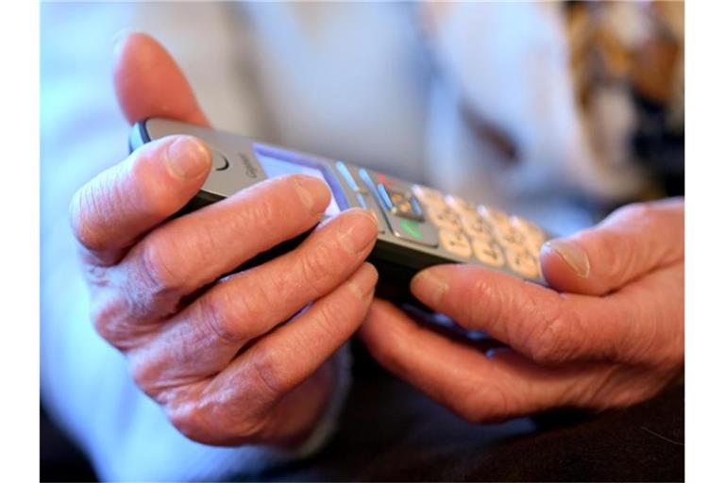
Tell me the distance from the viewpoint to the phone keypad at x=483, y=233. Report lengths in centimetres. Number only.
34.7
